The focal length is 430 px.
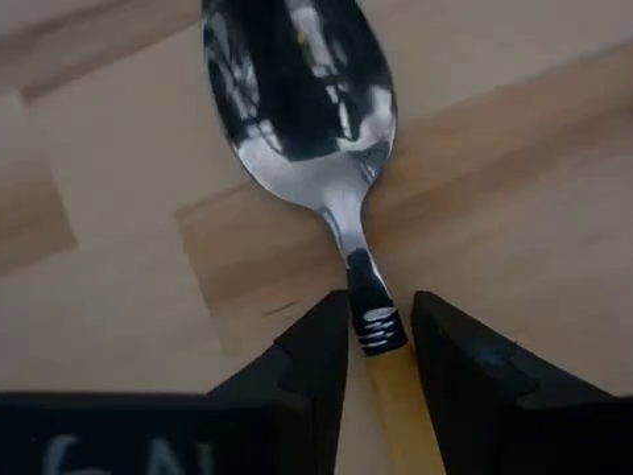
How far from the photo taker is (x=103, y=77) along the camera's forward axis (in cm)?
11.4

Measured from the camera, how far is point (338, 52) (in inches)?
3.95

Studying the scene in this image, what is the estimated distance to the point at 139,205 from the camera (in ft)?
0.381

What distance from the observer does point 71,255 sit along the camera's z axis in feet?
0.396

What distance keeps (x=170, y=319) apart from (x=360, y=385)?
54 mm

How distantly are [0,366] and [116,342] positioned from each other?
0.118 feet

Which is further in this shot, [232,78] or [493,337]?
[232,78]

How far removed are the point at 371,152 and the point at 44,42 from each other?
0.294 feet

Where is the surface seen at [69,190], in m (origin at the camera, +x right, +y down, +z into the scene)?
(-0.066, -0.013, 0.119)

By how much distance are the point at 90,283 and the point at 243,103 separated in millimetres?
65

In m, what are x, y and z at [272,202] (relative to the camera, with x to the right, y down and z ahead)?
(-0.011, -0.009, 0.111)

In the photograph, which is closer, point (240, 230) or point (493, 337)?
point (493, 337)

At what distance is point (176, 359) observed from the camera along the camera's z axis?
11.8cm

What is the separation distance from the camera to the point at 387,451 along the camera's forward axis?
110mm

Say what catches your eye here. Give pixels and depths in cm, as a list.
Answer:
- orange handle (404, 407): 10.4 cm
- spoon (303, 107): 10.2 cm

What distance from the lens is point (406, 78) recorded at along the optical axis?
0.340 feet

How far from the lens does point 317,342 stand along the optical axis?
0.251 feet
